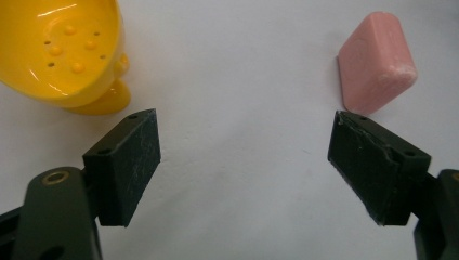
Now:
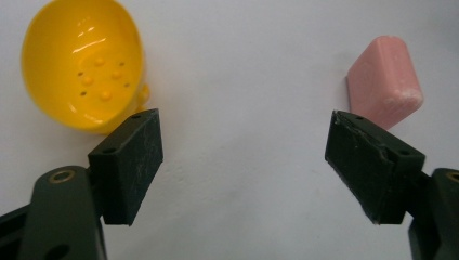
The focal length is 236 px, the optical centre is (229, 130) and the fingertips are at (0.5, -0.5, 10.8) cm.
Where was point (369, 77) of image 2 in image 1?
[362, 54]
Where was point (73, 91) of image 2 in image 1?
[38, 61]
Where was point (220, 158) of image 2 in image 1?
[207, 138]
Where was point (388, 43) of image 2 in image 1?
[381, 19]
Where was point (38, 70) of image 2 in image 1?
out of view
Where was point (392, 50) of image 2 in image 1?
[386, 26]
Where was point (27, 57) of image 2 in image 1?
out of view
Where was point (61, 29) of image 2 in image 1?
out of view
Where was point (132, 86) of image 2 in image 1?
[109, 57]
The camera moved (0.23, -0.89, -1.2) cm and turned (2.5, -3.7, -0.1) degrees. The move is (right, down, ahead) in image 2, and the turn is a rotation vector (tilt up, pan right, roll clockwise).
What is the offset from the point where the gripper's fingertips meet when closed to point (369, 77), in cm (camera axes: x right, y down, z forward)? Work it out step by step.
Same point in image 1: (362, 54)
Lens distortion: small
Without the rotation = (362, 54) rotated by (-2.5, 3.7, 0.1) degrees = (381, 63)
Parallax in y = 63 - 77 = -14 px
Pixels from centre = 63 - 130 = -67 px
Depth = (focal length · move down - pixels from centre · move ahead) / parallax = (236 · (-0.89) - (-67) · (-1.2)) / (-14) = (-210.04 - 80.4) / (-14) = -290.44 / (-14) = 20.7 cm
Right of the camera = (x - centre x) · depth / focal length = (369 - 229) · 20.7 / 236 = 12.3 cm
Down from the camera = (y - centre y) · depth / focal length = (77 - 130) · 20.7 / 236 = -4.6 cm
Offset = (right, down, depth) - fingertips = (12.3, -4.6, 20.7) - (0.5, -0.5, 10.8) = (11.8, -4.1, 9.9) cm
Is that point where the fingertips would close? no
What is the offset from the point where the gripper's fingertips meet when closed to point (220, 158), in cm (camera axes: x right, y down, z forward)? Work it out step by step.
Same point in image 1: (207, 138)
Lens distortion: small
Without the rotation = (207, 138) rotated by (-2.5, 3.7, 0.1) degrees = (222, 148)
Parallax in y = 148 - 158 = -10 px
Pixels from centre = 148 - 130 = 18 px
Depth = (focal length · move down - pixels from centre · move ahead) / parallax = (236 · (-0.89) - 18 · (-1.2)) / (-10) = (-210.04 - (-21.6)) / (-10) = -188.44 / (-10) = 18.8 cm
Right of the camera = (x - centre x) · depth / focal length = (220 - 229) · 18.8 / 236 = -0.7 cm
Down from the camera = (y - centre y) · depth / focal length = (158 - 130) · 18.8 / 236 = 2.2 cm
Offset = (right, down, depth) - fingertips = (-0.7, 2.2, 18.8) - (0.5, -0.5, 10.8) = (-1.2, 2.7, 8.0) cm
Is that point where the fingertips would close? no
